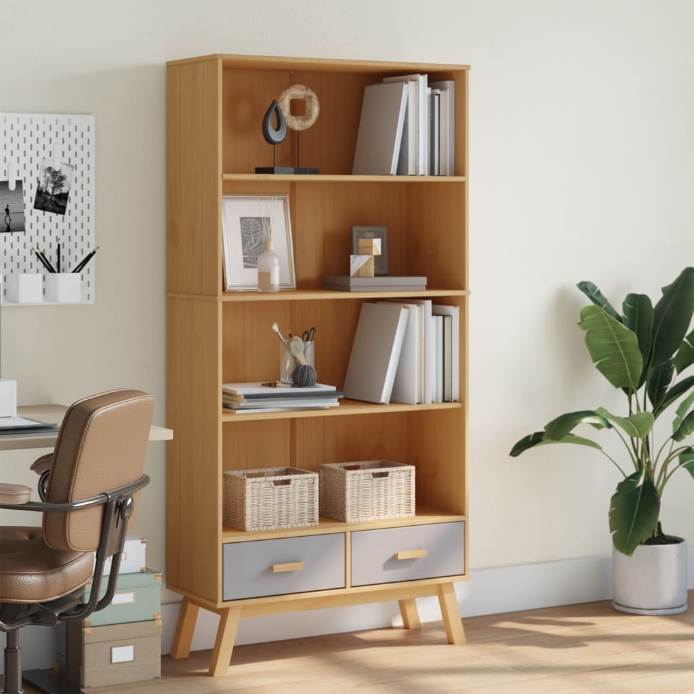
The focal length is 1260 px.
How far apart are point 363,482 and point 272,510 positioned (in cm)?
33

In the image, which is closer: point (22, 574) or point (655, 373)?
point (22, 574)

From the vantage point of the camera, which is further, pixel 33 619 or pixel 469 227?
pixel 469 227

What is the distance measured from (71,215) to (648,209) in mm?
2323

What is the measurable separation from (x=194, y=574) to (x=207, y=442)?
0.45m

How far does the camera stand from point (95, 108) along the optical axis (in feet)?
13.2

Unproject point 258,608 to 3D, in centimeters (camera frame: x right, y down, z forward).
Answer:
(-28, 84, 405)

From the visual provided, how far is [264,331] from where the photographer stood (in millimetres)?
4340

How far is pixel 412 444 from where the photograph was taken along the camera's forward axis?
4.60 meters

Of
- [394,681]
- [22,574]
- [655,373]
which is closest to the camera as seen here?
[22,574]

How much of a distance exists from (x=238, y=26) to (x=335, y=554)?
1.78 metres

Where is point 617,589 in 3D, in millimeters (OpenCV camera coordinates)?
(1032, 923, 4805)

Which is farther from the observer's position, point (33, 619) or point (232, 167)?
point (232, 167)

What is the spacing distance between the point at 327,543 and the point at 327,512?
219 mm

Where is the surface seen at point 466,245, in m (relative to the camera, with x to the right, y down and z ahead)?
(0.40, -0.34, 4.23)

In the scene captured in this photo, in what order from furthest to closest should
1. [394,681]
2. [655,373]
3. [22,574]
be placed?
1. [655,373]
2. [394,681]
3. [22,574]

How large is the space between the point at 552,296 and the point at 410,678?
1.62 metres

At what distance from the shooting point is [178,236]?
410cm

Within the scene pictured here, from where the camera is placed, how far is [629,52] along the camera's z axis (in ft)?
16.1

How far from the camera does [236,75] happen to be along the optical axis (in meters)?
4.20

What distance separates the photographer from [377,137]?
424cm

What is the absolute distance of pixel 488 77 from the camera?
4.65 meters

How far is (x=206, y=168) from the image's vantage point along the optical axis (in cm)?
390
